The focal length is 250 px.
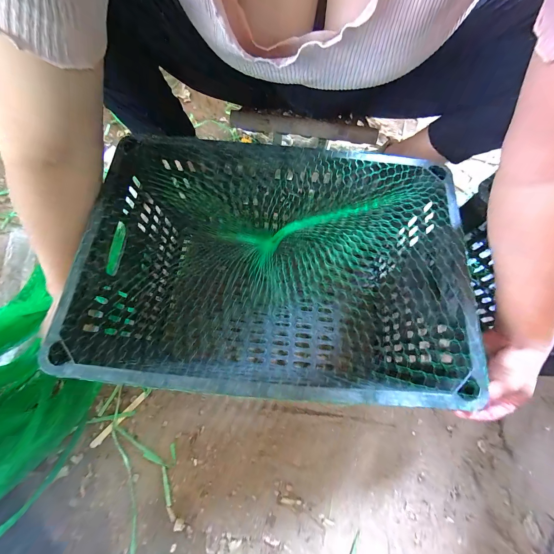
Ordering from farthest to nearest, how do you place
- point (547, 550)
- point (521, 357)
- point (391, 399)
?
1. point (547, 550)
2. point (521, 357)
3. point (391, 399)

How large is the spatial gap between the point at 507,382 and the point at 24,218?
564 millimetres

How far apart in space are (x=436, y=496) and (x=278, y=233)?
0.49m

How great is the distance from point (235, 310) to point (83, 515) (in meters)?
0.39

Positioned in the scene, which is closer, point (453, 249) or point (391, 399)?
point (391, 399)

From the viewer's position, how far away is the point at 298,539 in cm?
37.5

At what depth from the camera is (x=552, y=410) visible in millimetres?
449

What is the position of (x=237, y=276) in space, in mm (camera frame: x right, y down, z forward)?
(-76, -2, 476)

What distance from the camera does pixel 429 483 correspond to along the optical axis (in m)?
0.40

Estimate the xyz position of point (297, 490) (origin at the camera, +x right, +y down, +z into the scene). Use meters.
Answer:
(0.032, 0.339, 0.391)

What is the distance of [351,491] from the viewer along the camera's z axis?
15.51 inches

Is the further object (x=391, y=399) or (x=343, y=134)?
(x=343, y=134)

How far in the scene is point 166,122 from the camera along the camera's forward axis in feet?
1.28

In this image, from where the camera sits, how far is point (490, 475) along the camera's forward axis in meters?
0.40

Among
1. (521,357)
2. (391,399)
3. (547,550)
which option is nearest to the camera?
(391,399)

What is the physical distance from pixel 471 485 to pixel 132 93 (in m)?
0.79

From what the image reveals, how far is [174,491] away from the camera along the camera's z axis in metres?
0.39

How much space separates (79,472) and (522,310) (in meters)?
0.67

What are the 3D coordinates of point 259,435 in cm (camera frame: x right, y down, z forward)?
(-2.9, 26.8, 41.7)

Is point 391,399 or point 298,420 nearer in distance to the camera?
point 391,399

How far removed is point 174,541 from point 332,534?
0.24m

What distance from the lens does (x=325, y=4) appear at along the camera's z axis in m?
0.21

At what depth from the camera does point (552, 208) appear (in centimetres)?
22.3
